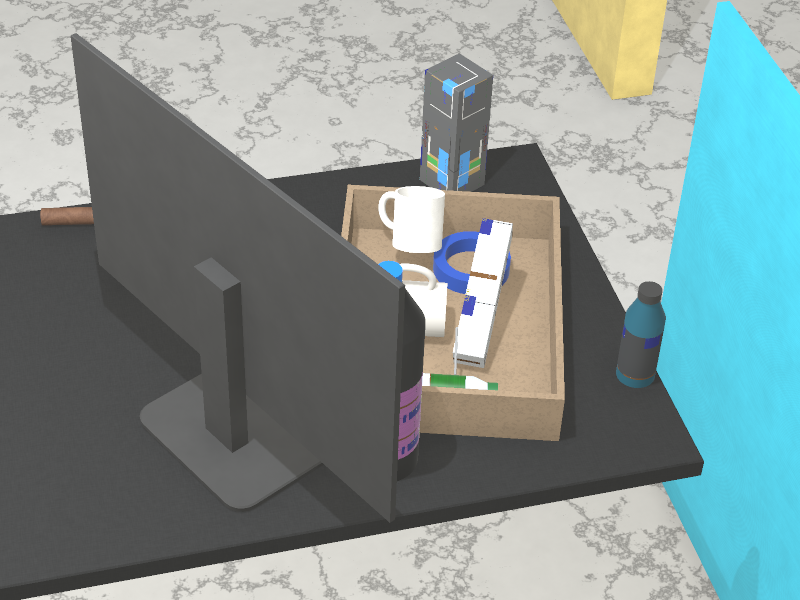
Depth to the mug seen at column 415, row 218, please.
The camera is 7.4 ft from the mug seen at column 415, row 218.
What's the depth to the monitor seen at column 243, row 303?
Its depth is about 6.2 ft.
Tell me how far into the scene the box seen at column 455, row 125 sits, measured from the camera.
7.6 ft or so.
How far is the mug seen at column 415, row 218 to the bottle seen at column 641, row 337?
Just about 1.2 ft.
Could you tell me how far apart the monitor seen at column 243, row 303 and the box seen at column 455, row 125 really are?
Best guess: 1.9 ft.
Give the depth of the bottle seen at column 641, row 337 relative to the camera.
Its depth is about 6.8 ft.
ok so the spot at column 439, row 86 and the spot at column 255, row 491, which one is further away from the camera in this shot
I'd go with the spot at column 439, row 86.
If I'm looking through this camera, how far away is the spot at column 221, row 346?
It's roughly 6.3 ft from the lens.
